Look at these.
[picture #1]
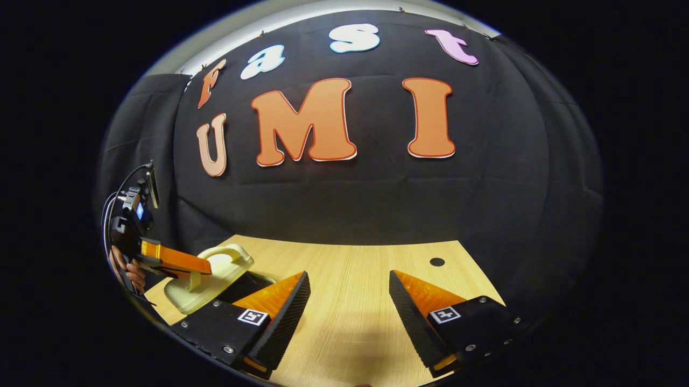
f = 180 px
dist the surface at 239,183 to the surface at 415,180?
67.1 centimeters.

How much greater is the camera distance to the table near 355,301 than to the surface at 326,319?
6.2 centimeters.

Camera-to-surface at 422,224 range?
58.5 centimeters.

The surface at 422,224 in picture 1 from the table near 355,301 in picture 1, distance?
37.8 centimeters.

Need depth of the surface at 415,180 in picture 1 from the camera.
51.9 centimeters.

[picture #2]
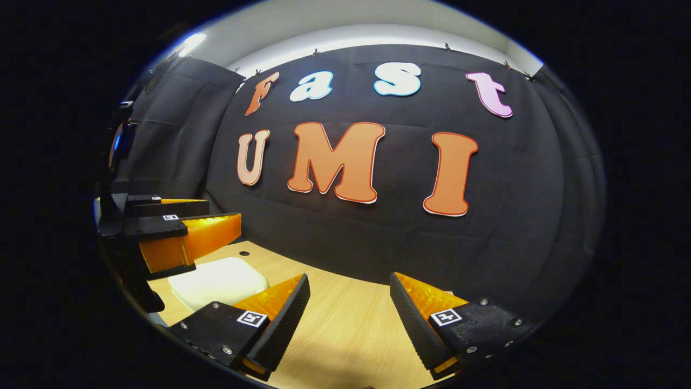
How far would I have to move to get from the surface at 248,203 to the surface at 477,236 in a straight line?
103.0 centimeters.

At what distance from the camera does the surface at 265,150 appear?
72.4 centimeters.

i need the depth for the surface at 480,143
42.7 centimeters.

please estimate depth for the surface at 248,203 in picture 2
80.0 centimeters.

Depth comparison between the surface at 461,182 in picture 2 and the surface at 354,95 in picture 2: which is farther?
The surface at 354,95 in picture 2.

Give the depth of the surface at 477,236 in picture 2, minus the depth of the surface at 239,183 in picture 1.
-15.4 centimeters.

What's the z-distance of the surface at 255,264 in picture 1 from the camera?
54.9 centimeters.

